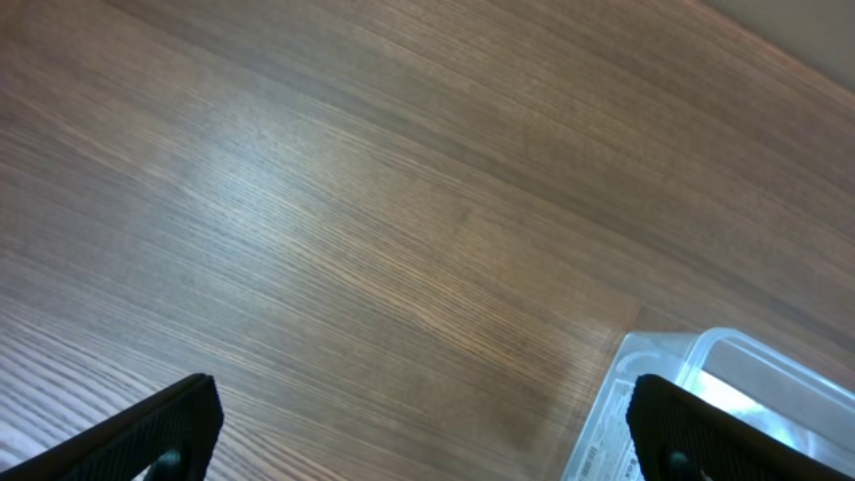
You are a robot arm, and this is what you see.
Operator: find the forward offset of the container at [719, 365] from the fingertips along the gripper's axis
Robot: Around 8.2 in to go.
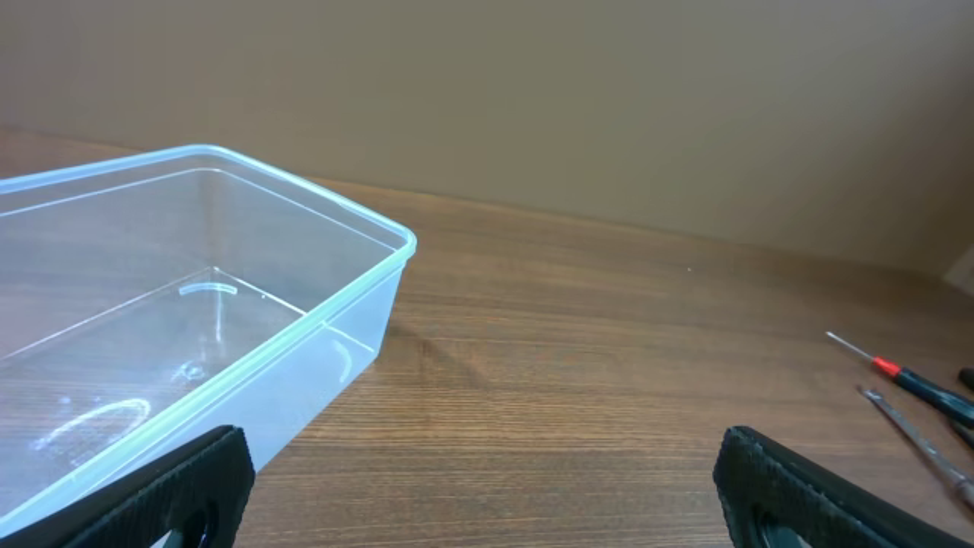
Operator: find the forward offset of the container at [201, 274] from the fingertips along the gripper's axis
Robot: Around 10.8 in to go.
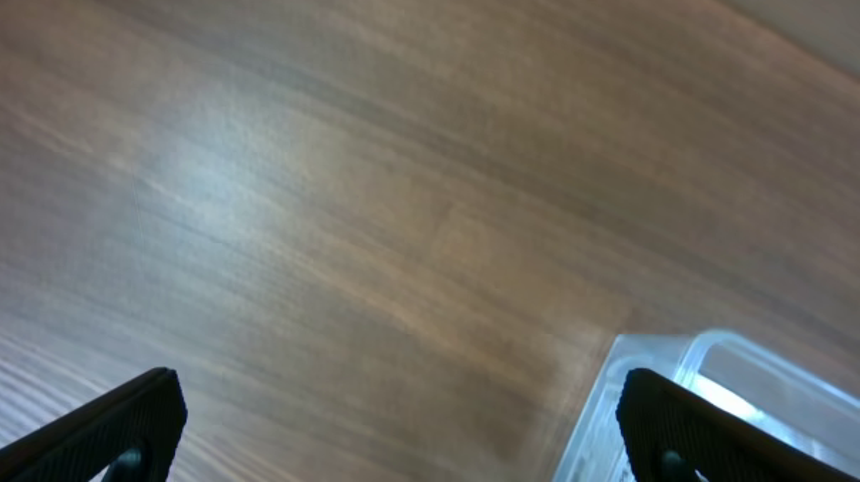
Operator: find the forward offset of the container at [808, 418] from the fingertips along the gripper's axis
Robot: Around 7.5 in to go.
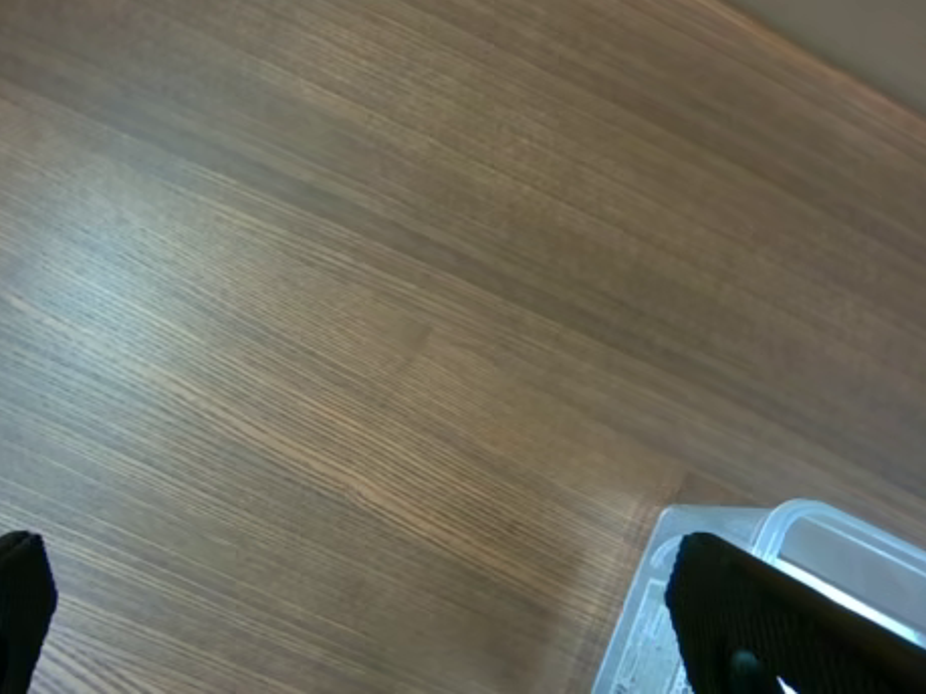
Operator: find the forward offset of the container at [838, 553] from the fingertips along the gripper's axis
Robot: Around 8.0 in to go.
